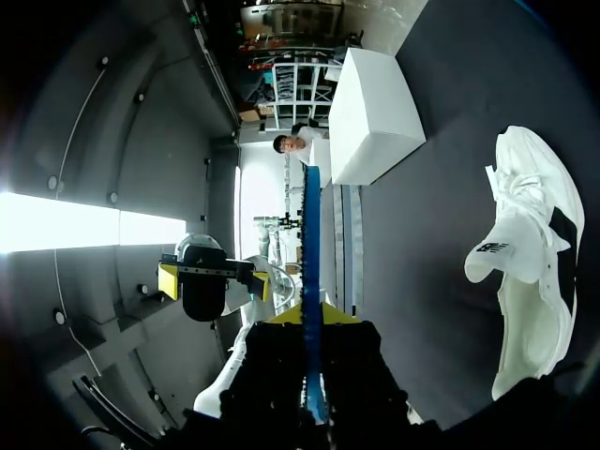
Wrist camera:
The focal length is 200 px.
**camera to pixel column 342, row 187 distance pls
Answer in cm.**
119.9

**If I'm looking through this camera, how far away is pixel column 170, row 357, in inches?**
91.7

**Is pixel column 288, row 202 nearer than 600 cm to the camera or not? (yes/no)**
Yes.

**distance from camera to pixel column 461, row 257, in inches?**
10.8

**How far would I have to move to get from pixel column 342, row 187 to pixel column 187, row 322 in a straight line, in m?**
4.161

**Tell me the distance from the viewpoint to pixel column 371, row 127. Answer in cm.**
32.9

